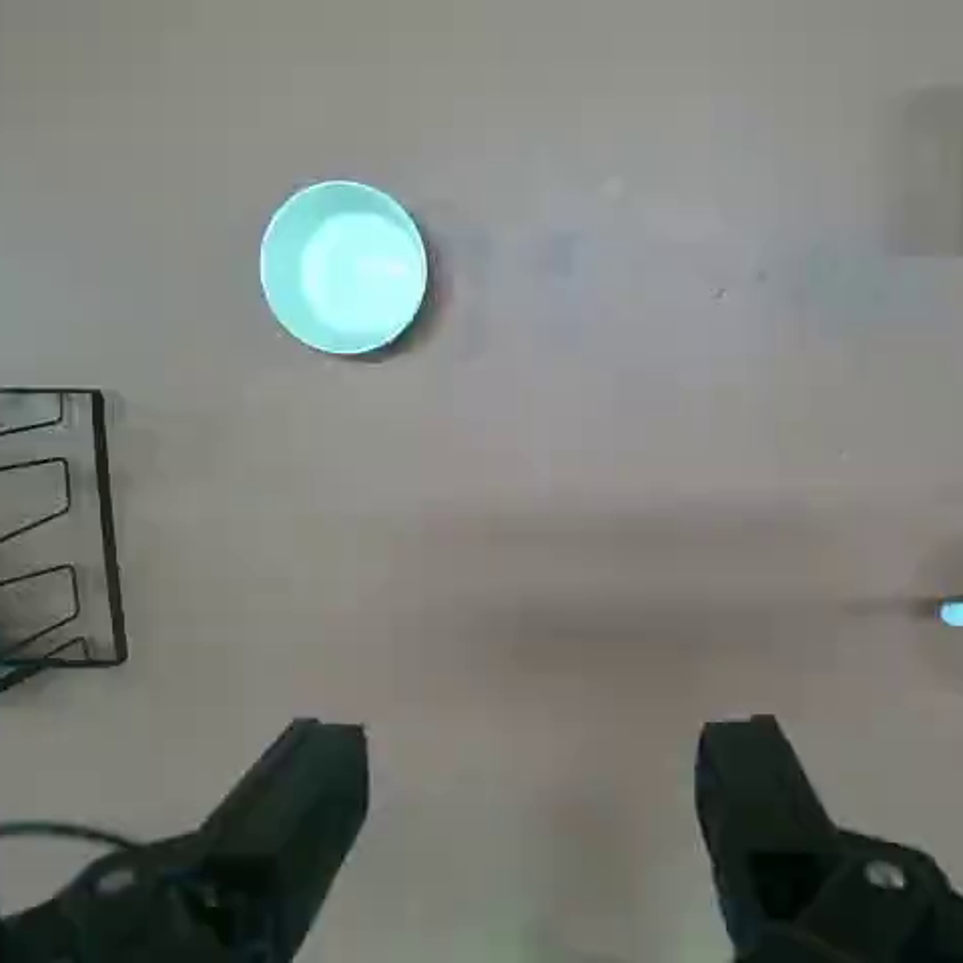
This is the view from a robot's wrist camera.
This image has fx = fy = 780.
The green bowl located at <344, 251> lies at roughly 58.5 centimetres from the camera.
The green bowl located at <344, 251> has a width of 11.7 centimetres.
